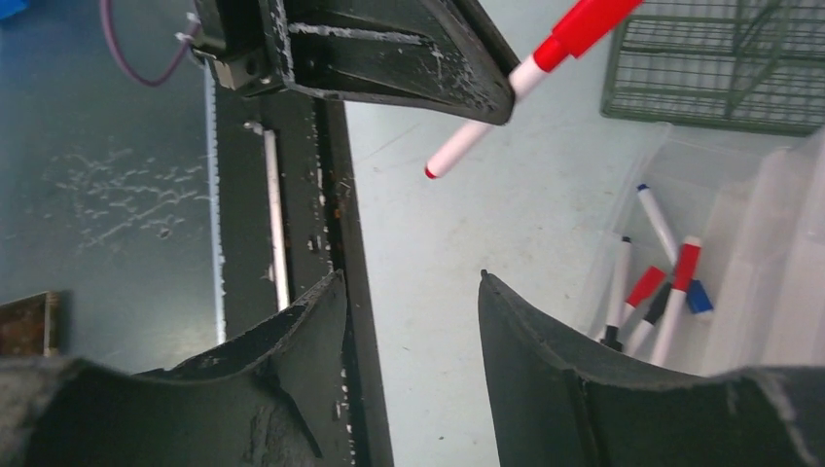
Operator: If only the left half of the picture were kept, would the blue marker at x=699, y=304 be cropped out? Return JSON.
Robot: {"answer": "yes"}
Operator: If the blue marker at x=699, y=304 were pushed sideways toward the image's nearest edge, would it go left or right? Return JSON.
Robot: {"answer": "right"}
